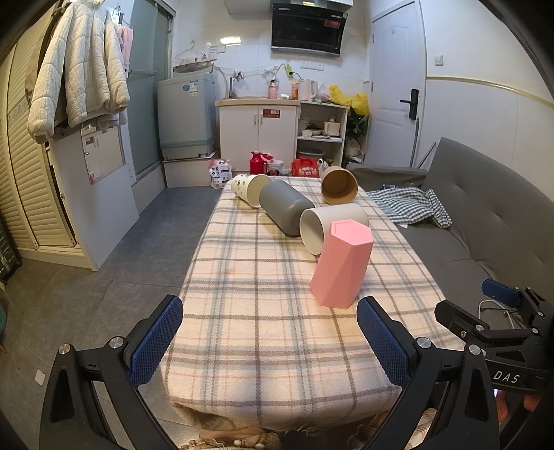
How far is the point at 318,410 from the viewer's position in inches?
5.67

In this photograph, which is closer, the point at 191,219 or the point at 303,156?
the point at 191,219

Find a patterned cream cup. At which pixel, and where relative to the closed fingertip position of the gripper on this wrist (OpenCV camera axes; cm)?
[248,188], offset (-4.3, -13.2, 28.8)

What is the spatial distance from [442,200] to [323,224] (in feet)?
3.401

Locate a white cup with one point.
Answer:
(325, 226)

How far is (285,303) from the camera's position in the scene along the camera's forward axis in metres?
0.254

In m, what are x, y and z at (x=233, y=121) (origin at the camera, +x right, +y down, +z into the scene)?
(-0.322, -1.039, 1.693)

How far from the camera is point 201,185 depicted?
1.925m

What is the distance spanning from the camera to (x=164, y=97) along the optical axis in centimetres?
140.6

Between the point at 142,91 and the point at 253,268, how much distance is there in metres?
1.856

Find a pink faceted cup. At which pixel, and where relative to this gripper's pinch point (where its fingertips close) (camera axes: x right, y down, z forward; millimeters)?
(341,264), offset (76, -5, 84)

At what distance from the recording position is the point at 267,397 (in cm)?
15.6

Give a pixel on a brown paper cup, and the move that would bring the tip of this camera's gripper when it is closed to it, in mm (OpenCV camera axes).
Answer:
(339, 188), offset (184, -161, 396)

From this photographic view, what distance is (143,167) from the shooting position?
1.494 metres

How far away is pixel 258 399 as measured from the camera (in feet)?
0.507

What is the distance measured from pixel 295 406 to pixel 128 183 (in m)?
1.597

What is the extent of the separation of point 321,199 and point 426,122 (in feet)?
4.226

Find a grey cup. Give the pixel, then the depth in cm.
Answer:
[284, 205], 34.7 cm

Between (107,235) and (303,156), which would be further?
(303,156)

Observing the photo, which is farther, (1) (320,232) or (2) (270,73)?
(2) (270,73)

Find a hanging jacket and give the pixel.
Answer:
(80,65)

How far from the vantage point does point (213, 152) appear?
1887mm

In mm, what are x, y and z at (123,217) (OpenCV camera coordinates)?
(-999, -134, 1211)
